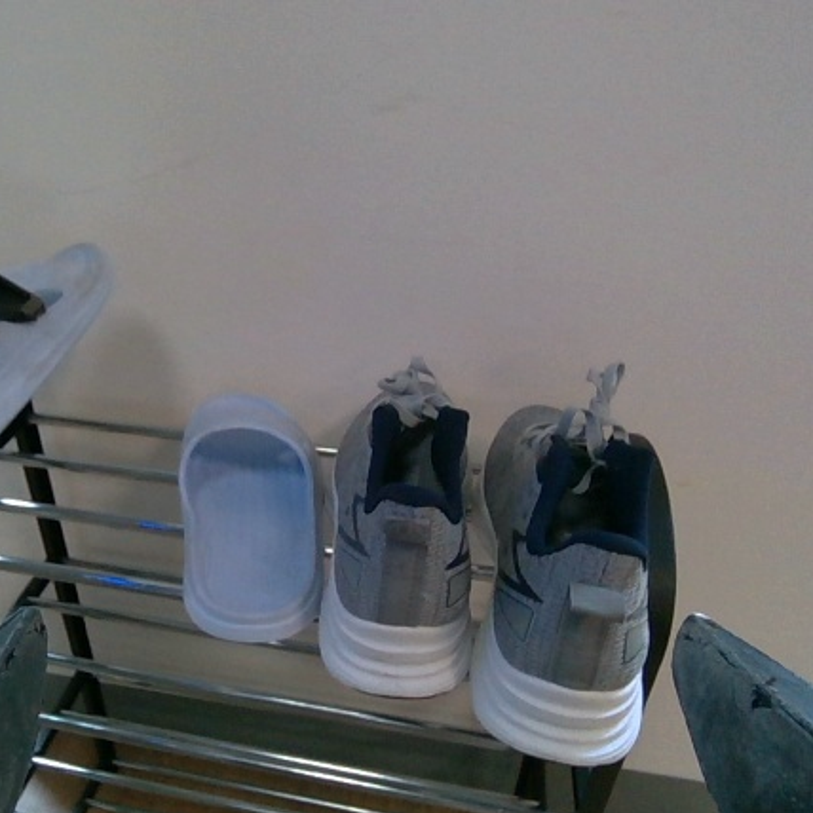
distance from fingertips to the placed shoe located at <397, 612>? Reply in plain English.
=> 282 millimetres in a straight line.
distance from fingertips to the white textured rubber slipper located at <249, 479>? Reply in plain English.
=> 374 millimetres in a straight line.
